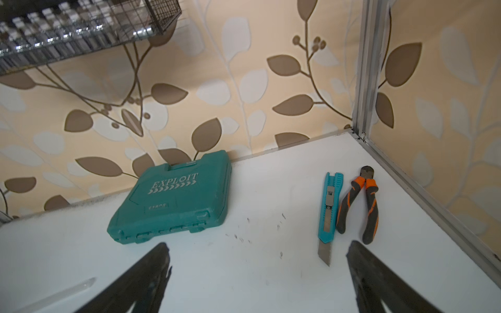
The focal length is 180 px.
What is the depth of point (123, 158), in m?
0.51
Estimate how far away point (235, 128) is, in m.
0.49
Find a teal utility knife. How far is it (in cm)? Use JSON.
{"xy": [333, 185], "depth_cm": 36.7}
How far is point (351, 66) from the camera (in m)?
0.43
